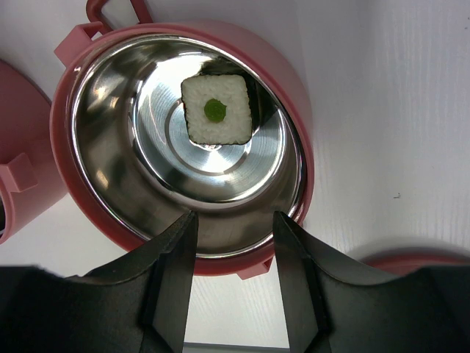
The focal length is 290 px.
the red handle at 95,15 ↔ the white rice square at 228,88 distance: 10.0 centimetres
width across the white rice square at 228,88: 3.9 centimetres
